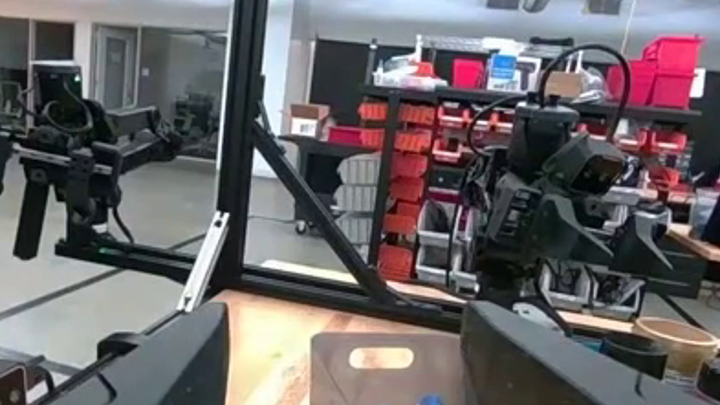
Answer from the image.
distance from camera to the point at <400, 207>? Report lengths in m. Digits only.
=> 2.74
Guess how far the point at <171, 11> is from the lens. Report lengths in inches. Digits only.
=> 197
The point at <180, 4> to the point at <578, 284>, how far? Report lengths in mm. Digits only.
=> 4115
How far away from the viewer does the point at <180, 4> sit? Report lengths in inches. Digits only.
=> 197
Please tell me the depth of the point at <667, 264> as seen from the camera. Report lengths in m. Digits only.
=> 0.57
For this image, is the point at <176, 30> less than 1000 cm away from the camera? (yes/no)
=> yes
